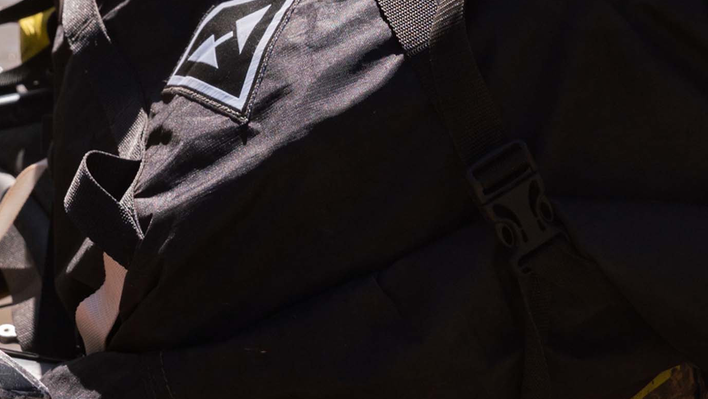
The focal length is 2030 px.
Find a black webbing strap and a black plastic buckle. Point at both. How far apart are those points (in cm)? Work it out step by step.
Black webbing strap: pixel (466, 125), depth ≈ 89.3 cm
Black plastic buckle: pixel (514, 201), depth ≈ 88.9 cm
Gap across the image ≈ 3.9 cm
Depth gap = 89.3 - 88.9 = 0.4 cm
Distance = √(gap across the image² + depth gap²) = √(3.9² + 0.4²) = 3.9 cm
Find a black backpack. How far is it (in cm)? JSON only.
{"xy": [421, 82], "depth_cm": 90.0}
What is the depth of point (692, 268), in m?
0.89
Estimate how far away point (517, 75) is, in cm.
90.0
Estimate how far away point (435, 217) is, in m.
0.91
